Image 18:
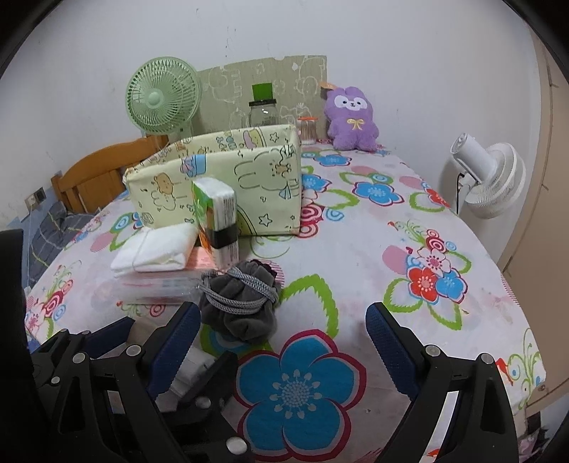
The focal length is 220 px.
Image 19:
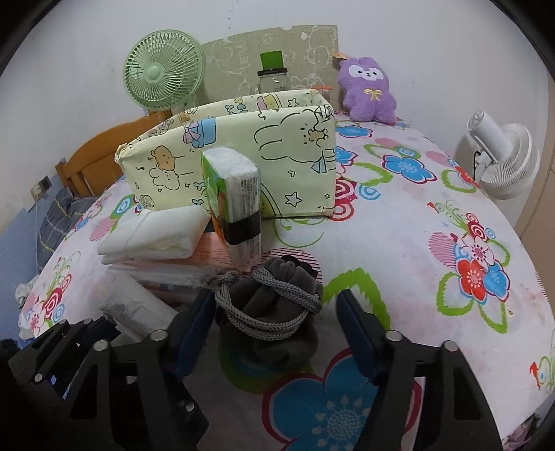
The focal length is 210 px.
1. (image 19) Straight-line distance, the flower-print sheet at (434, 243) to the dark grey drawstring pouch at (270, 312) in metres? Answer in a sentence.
Going straight from the flower-print sheet at (434, 243) to the dark grey drawstring pouch at (270, 312) covers 0.150 meters.
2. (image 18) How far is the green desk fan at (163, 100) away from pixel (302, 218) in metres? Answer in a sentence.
A string stretched from the green desk fan at (163, 100) to pixel (302, 218) would measure 0.451 meters.
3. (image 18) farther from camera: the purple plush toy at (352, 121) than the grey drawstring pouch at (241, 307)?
yes
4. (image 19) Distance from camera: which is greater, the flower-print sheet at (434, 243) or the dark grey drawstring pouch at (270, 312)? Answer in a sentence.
In terms of distance to the camera, between the flower-print sheet at (434, 243) and the dark grey drawstring pouch at (270, 312) the larger belongs to the flower-print sheet.
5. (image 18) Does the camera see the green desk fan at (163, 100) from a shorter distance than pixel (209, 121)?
yes
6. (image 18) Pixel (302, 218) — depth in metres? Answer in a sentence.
The depth at pixel (302, 218) is 0.267 meters.
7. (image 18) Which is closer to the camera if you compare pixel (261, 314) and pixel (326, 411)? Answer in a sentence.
When pixel (261, 314) and pixel (326, 411) are compared by distance to the camera, the closer is pixel (326, 411).
